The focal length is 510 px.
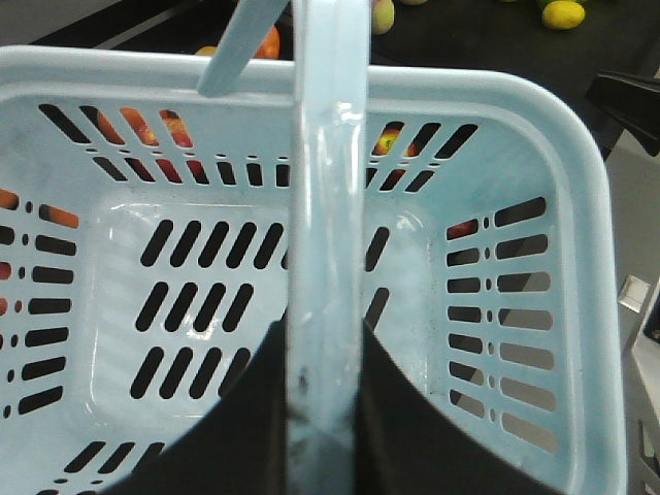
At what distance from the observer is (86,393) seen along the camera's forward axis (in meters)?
0.31

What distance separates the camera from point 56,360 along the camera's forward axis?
29.6 cm

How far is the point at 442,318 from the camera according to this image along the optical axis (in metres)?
0.32

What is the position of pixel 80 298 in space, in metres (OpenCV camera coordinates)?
(-0.145, 0.044, 0.315)

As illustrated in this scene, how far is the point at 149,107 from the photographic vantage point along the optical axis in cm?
21.6

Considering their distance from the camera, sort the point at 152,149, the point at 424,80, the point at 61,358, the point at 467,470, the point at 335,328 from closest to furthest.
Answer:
the point at 467,470 < the point at 335,328 < the point at 424,80 < the point at 152,149 < the point at 61,358

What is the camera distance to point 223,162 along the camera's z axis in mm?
289

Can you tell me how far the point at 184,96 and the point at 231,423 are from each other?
0.16 m

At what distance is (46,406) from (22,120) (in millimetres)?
160

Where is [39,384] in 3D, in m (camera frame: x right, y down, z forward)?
(-0.151, 0.085, 0.280)

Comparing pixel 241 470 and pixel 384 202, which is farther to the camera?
pixel 384 202

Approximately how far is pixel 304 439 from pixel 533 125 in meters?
0.17

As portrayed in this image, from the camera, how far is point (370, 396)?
3.24 inches

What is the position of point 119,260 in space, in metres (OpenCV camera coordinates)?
(-0.126, 0.021, 0.325)

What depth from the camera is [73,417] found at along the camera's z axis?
0.972 ft

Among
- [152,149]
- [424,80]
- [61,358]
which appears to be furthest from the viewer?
[61,358]

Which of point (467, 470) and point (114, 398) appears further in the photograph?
point (114, 398)

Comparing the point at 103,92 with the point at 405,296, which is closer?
the point at 103,92

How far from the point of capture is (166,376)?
31.5 cm

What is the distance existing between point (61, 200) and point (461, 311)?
0.790 ft

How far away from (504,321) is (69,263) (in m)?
0.25

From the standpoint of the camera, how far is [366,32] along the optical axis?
100 millimetres

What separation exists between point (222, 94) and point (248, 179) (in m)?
0.11
